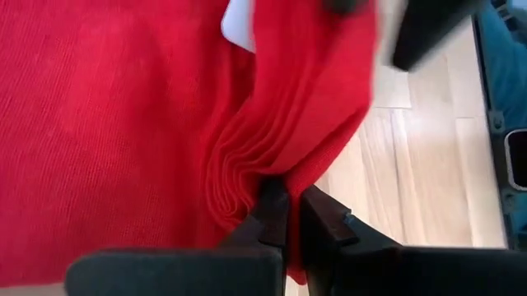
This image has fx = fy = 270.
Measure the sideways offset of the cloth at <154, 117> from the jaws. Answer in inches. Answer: left: 2.1
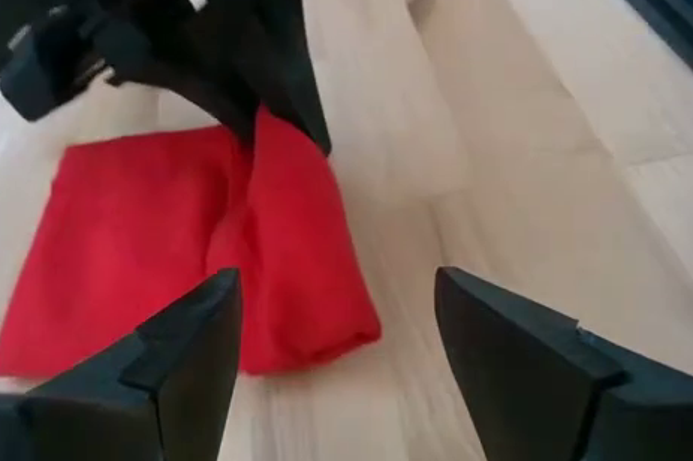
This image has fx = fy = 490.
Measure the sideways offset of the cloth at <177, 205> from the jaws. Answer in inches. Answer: left: 2.5
